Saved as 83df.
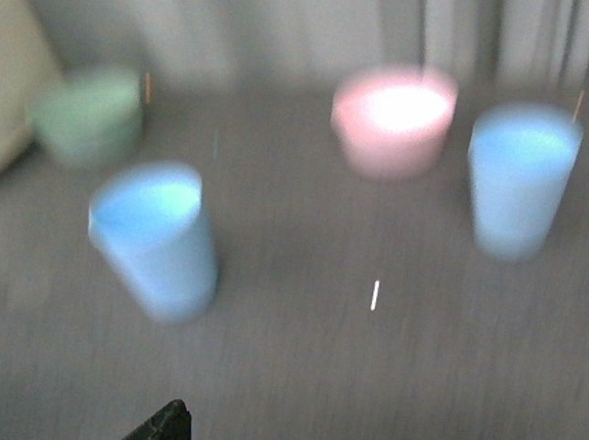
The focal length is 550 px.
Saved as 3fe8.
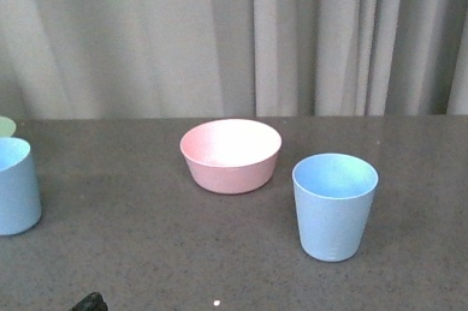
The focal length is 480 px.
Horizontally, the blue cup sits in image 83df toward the right.
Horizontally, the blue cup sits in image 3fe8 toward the right.
